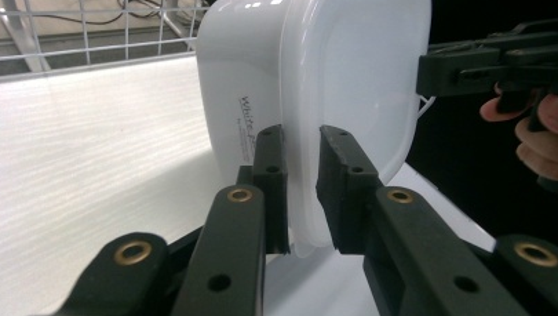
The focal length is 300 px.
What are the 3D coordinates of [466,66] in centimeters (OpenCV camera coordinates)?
(10.5, -5.1, 16.5)

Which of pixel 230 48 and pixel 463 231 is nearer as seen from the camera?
pixel 230 48

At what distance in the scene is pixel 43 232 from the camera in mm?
296

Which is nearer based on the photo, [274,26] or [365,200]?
[365,200]

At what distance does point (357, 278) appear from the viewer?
1.303 ft

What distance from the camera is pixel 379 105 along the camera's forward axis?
18.0cm

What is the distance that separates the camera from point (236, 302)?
0.047 m

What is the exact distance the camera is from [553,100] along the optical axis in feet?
0.521

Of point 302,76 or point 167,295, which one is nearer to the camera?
point 167,295

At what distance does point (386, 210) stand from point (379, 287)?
2.1cm

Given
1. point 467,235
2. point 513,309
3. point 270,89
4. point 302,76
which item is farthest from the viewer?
point 467,235

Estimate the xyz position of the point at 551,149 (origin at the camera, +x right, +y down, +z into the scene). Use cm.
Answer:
(17.0, -0.5, 18.3)

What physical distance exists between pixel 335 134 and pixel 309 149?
0.017m

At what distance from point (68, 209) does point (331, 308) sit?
31.7 centimetres

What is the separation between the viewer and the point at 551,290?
0.050m

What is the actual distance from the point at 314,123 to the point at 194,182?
30.0 cm

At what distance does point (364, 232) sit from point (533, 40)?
0.186 meters

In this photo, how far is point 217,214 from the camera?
68 millimetres

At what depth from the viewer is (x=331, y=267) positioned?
394mm

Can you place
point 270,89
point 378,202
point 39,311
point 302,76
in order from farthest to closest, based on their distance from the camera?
point 39,311 → point 270,89 → point 302,76 → point 378,202

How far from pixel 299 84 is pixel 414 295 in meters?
0.078

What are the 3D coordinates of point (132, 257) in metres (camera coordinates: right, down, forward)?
(-0.029, 0.020, 0.059)

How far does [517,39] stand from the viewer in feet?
0.589
